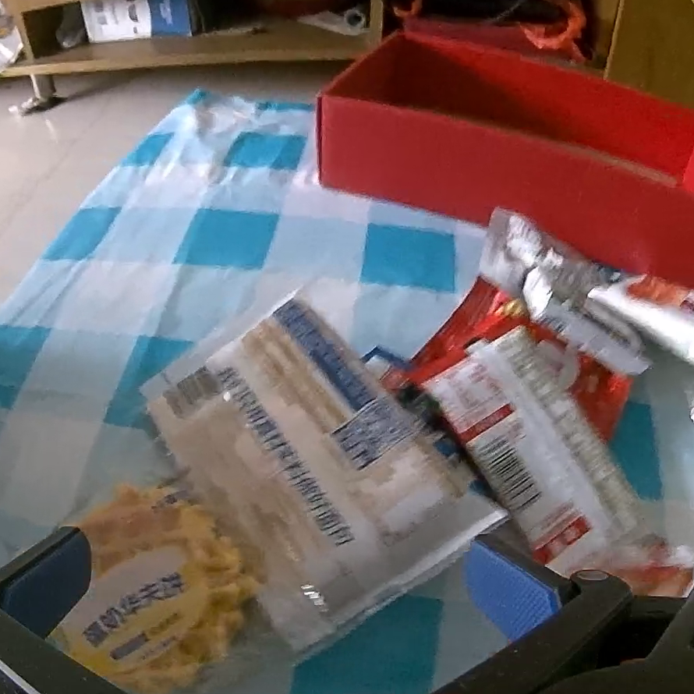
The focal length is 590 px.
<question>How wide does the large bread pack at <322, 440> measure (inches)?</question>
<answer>I'd say 3.2 in.</answer>
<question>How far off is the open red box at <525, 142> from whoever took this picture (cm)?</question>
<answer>28.6 cm.</answer>
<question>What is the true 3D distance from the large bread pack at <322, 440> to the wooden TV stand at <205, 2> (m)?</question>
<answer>Looks like 1.051 m.</answer>
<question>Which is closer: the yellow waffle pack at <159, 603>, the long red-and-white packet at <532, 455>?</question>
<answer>The yellow waffle pack is the nearer one.</answer>
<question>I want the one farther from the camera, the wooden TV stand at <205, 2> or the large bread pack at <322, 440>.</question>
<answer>The wooden TV stand is deeper.</answer>
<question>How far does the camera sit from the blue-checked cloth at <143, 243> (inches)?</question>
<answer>The blue-checked cloth at <143, 243> sits about 13.7 in away.</answer>
